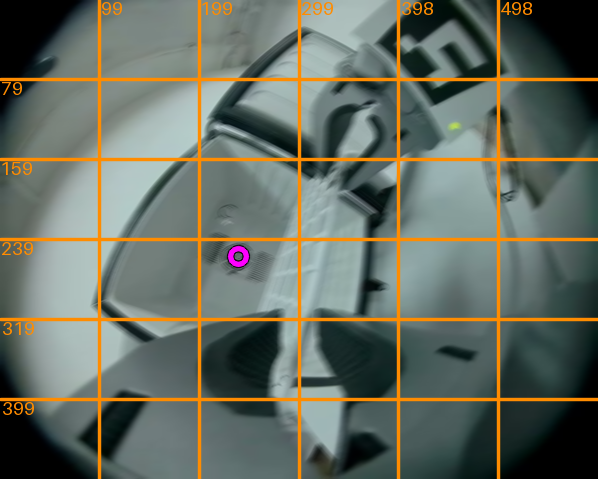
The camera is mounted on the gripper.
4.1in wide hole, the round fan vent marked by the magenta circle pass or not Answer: Yes
